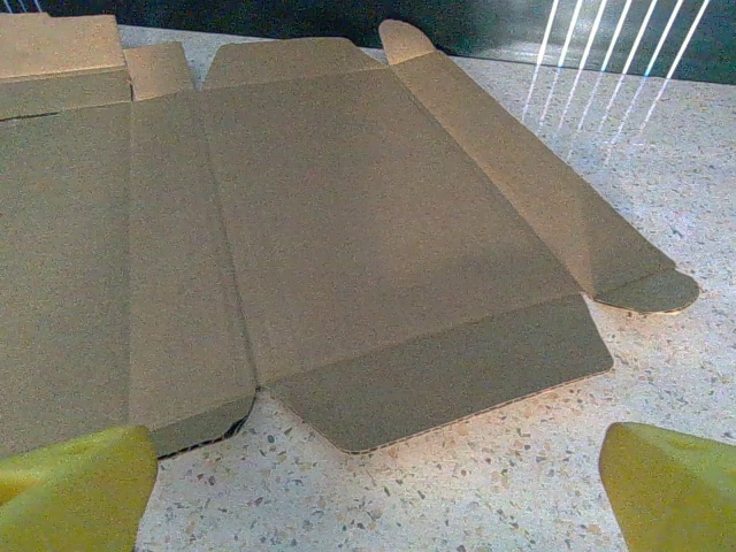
Does the box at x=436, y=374 appear on the left or right relative to the tool tip? Right.
Is the gripper going to be short of the box even after moving 20 centimetres in the direction it points? Nope.
